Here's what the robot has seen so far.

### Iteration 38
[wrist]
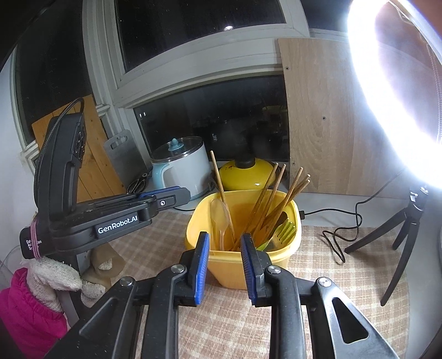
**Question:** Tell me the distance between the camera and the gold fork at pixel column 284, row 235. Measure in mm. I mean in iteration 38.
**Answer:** 206 mm

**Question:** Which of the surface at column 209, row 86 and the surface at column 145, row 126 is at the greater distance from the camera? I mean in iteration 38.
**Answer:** The surface at column 145, row 126


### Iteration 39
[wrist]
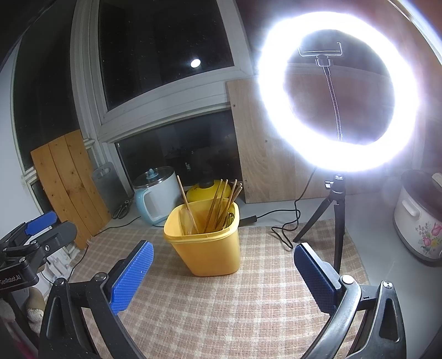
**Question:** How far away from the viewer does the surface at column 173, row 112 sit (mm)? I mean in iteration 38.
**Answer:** 568 mm

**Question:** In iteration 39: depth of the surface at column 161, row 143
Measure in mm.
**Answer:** 676 mm

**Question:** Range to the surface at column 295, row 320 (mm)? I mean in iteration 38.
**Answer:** 45 mm

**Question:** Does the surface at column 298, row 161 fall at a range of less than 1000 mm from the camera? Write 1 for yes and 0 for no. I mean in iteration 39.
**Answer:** 1

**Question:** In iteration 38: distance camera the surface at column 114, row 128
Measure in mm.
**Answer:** 584 mm

